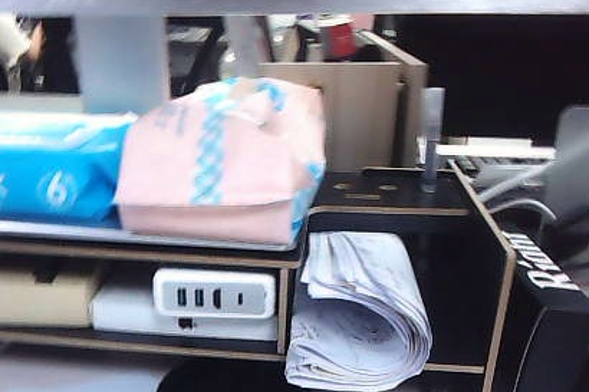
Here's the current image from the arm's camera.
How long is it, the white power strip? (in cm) 7.7 centimetres
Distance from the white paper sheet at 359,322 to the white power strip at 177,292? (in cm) 11.9 centimetres
